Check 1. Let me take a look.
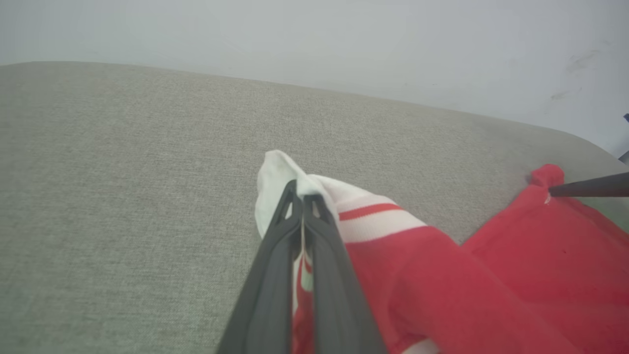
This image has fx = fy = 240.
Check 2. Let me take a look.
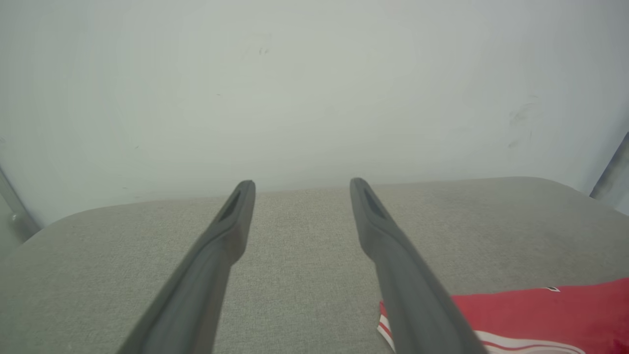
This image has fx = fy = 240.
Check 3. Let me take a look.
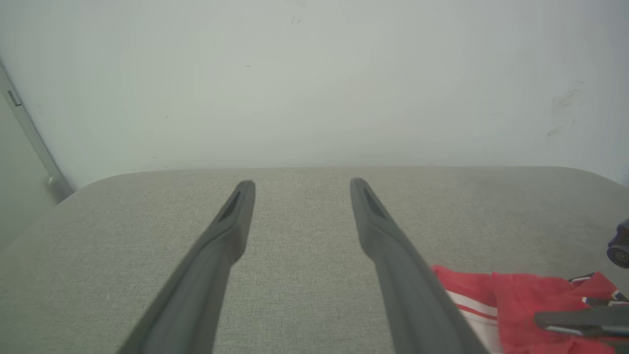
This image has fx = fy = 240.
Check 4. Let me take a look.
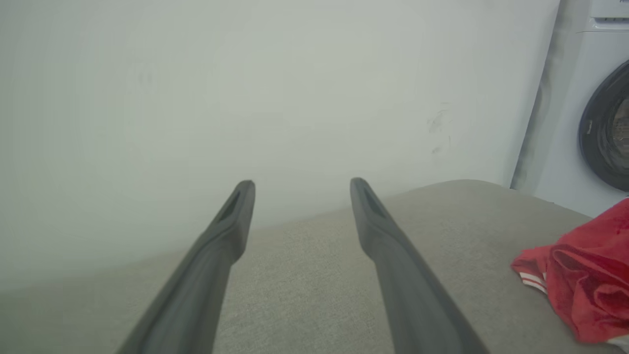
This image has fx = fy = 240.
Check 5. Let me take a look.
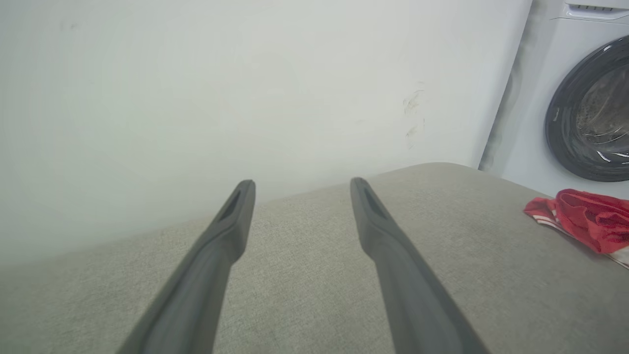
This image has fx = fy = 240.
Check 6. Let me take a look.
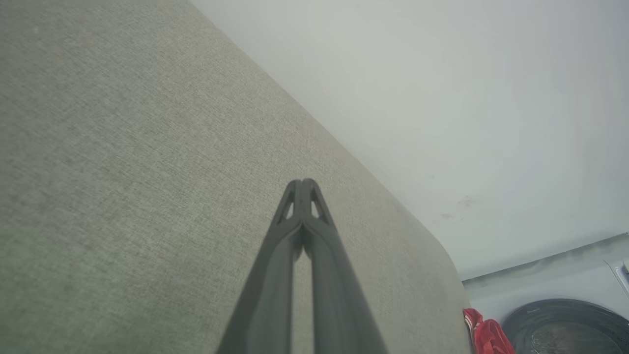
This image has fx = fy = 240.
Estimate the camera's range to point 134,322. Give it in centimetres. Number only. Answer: 12.6
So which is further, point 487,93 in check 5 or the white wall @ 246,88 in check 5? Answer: point 487,93 in check 5
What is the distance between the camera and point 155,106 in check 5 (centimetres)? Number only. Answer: 40.0
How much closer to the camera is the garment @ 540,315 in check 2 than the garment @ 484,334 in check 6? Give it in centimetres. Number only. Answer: 20.2
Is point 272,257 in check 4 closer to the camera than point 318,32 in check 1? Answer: yes
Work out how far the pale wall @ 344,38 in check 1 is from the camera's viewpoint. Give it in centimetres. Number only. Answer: 49.2
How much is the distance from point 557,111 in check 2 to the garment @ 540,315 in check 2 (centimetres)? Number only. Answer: 76.1
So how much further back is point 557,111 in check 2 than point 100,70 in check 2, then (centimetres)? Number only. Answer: 20.8
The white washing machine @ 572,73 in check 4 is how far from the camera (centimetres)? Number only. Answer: 76.2
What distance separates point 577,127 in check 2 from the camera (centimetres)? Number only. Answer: 73.5
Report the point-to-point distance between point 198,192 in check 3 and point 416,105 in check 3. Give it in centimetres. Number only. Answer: 53.8
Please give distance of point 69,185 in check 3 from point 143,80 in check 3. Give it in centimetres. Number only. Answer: 42.9
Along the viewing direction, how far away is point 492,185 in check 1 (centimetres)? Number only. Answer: 25.5
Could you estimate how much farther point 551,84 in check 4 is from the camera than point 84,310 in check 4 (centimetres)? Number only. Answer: 58.2
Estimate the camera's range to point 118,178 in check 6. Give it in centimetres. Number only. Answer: 15.2
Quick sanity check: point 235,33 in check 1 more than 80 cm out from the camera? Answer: no
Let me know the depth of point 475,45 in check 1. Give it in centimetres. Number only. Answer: 51.6
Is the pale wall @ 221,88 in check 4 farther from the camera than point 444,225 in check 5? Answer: yes
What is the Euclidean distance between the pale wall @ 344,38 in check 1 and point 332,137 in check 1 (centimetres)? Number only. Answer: 32.7
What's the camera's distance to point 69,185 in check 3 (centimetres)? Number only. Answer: 66.9
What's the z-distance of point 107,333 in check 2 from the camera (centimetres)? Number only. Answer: 22.5
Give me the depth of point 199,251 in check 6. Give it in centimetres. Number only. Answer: 16.6
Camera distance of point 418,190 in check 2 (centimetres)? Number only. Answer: 49.3
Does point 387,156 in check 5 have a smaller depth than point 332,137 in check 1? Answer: no
